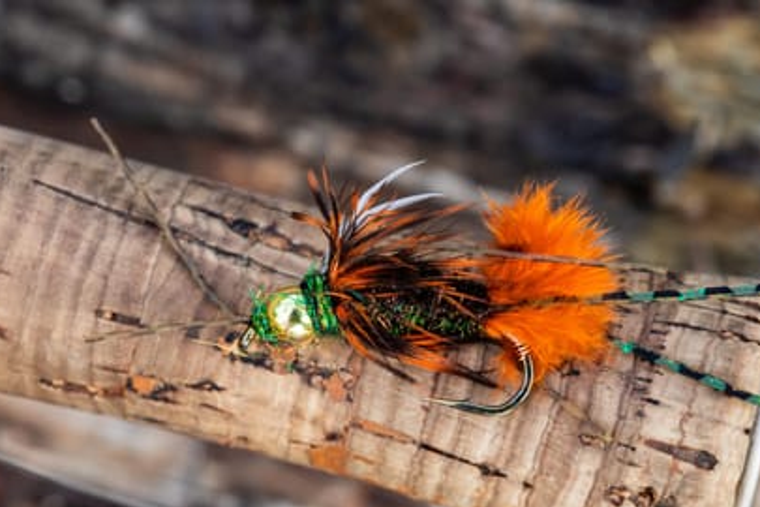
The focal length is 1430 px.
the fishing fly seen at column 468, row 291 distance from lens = 119 mm
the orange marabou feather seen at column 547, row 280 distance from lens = 119 mm
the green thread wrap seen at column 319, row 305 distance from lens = 119 mm
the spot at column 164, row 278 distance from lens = 122 mm
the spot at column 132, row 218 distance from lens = 124 mm
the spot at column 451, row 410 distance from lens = 121 mm
